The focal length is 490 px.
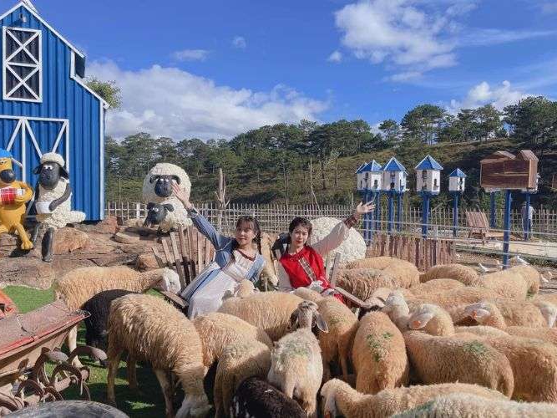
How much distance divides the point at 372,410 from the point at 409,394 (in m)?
0.27

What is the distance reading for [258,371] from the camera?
152 inches

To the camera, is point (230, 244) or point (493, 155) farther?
point (493, 155)

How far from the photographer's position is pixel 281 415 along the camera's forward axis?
324cm

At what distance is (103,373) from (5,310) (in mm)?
1300

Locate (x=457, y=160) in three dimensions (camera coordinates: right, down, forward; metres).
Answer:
(18.93, -5.18, 52.32)

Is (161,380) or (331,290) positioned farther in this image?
(331,290)

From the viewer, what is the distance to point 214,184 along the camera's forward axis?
56.1 meters

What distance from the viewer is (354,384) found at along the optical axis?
14.3ft

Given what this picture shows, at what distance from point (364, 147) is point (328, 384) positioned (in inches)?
2465

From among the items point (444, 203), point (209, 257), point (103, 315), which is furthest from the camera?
point (444, 203)

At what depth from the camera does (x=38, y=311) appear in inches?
160

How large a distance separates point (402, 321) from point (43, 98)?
11.0m

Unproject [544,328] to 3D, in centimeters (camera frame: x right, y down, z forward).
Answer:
(259, 117, 483)

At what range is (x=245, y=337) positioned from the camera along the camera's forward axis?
14.3 ft

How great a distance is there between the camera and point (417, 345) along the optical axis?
4.35 metres

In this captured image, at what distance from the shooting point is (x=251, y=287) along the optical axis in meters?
5.95

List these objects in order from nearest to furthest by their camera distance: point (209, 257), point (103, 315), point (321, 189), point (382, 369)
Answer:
point (382, 369) → point (103, 315) → point (209, 257) → point (321, 189)

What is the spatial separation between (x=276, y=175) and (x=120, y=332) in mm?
52308

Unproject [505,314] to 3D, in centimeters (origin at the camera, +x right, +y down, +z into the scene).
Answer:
(254, 118, 554)

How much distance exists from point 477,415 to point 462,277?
5810 mm

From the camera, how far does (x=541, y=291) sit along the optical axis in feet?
35.6

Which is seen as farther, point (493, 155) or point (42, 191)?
point (493, 155)
